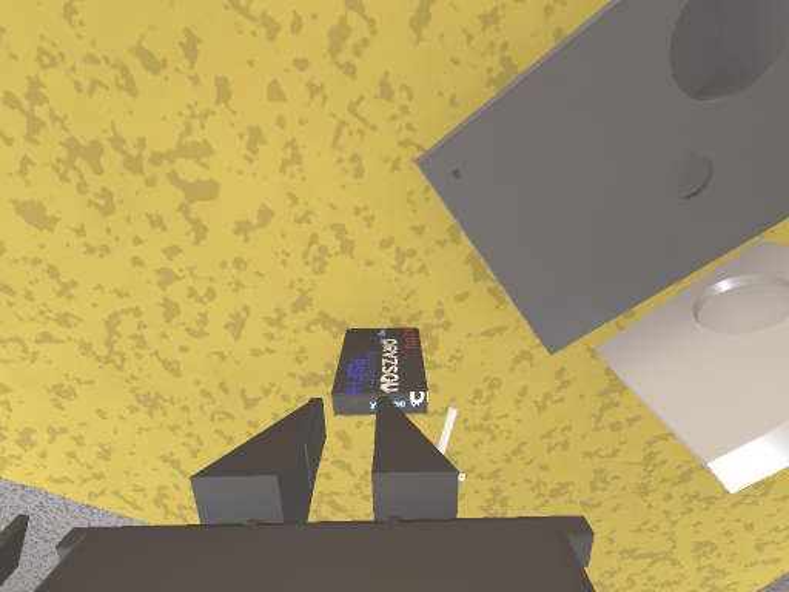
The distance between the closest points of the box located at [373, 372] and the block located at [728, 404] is 4.6 inches.
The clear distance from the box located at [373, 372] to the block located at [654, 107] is 2.2 inches.
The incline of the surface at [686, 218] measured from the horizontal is 0°.
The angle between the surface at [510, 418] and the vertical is 90°.
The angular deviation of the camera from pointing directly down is 24°.
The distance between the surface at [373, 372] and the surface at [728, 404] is 6.3 inches.
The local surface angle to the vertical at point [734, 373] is 0°.
